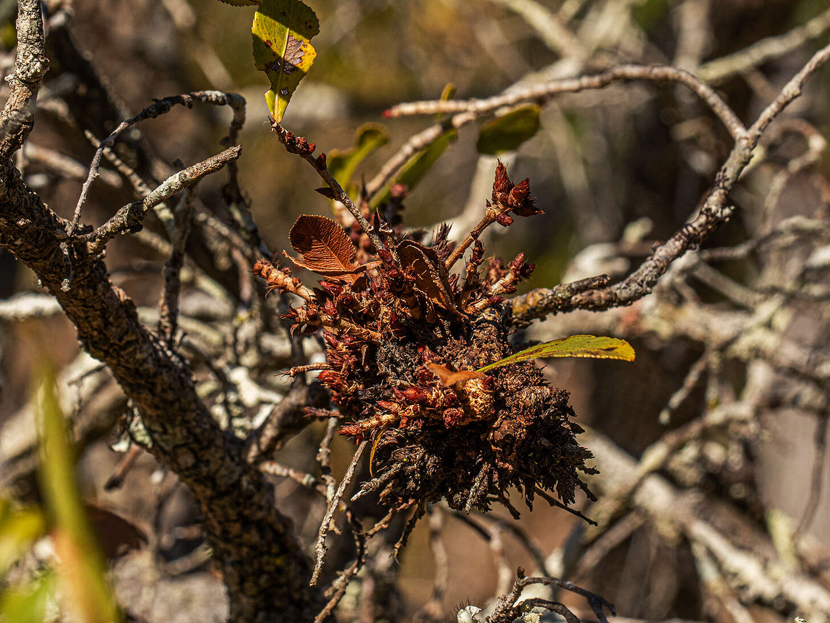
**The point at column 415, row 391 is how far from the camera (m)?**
0.212

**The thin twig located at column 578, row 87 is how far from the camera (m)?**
0.305

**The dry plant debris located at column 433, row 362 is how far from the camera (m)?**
0.213

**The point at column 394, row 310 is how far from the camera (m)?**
0.228

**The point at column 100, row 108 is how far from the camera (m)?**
0.358

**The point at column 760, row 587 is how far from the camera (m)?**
0.431

